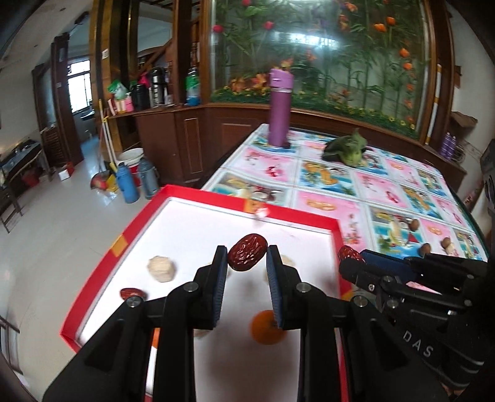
Pulling a blind down over this picture from the top, which disappears first: the orange fruit at (265, 331) or the red date at (244, 254)?

The red date

If you swept your eyes up from the bottom edge of the picture, which of the red date at (244, 254) or the orange fruit at (265, 331) would you come to first?

The orange fruit

